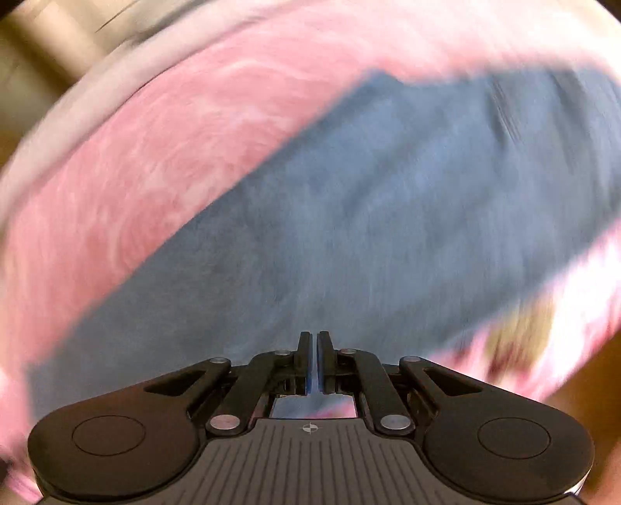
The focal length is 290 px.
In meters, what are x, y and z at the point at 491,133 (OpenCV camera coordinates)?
(0.168, -0.129, 0.215)

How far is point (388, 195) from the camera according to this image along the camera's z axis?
219 mm

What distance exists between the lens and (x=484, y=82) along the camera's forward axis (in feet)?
0.787

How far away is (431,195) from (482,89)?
174mm

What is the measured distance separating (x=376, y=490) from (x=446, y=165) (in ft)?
0.786

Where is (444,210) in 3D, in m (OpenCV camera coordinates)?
(0.100, -0.045, 0.203)

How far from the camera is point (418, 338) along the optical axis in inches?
7.08

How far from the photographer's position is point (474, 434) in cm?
4.8

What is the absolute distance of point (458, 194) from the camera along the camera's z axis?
0.204 metres

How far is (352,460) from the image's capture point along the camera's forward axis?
46mm

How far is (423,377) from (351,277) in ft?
0.432

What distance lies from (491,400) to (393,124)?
0.252 metres

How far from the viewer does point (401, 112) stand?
9.70 inches

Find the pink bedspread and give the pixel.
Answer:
[136,163]

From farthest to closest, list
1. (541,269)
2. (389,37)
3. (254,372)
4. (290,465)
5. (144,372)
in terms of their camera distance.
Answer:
(389,37) → (144,372) → (541,269) → (254,372) → (290,465)

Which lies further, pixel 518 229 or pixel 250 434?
pixel 518 229

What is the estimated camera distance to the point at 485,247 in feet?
0.603

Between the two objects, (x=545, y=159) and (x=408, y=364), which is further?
(x=545, y=159)
